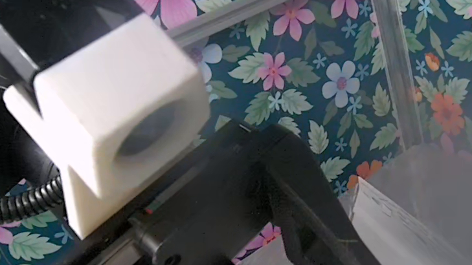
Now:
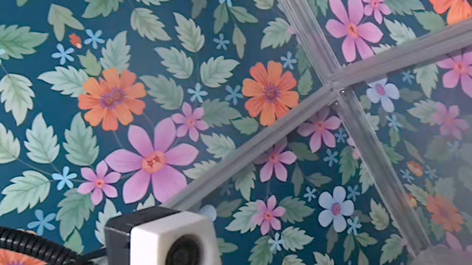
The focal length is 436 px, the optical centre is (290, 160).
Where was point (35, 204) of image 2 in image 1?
out of view
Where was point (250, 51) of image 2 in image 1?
out of view
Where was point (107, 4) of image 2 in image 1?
out of view
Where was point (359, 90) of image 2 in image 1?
out of view
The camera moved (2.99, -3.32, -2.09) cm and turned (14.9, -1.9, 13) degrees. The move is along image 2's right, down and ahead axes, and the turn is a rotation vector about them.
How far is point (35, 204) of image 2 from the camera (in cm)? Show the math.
Same point in image 1: out of view, so can't triangulate
Estimated depth ≈ 65.9 cm
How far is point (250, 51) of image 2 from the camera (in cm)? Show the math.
Same point in image 1: out of view, so can't triangulate
Estimated depth ≈ 83.4 cm
